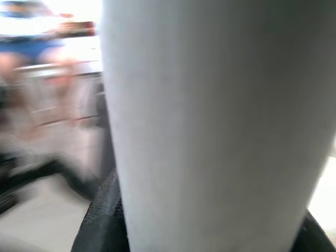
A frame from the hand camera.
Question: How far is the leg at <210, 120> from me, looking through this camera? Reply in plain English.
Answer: The camera is separated from the leg at <210, 120> by 44 mm.

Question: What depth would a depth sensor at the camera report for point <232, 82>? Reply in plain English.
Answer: Measured from the camera, point <232, 82> is 41 mm away.

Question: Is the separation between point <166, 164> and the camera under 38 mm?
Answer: No

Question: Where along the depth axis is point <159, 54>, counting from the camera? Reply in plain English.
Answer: From the viewpoint of this photo, point <159, 54> is 40 mm away.

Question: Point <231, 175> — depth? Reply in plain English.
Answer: Seen from the camera, point <231, 175> lies at a depth of 50 mm.

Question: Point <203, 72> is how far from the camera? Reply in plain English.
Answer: In this image, the depth of point <203, 72> is roughly 40 mm.

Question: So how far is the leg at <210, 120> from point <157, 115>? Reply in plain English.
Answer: Measured in 3D, the distance from the leg at <210, 120> to point <157, 115> is 11 mm.

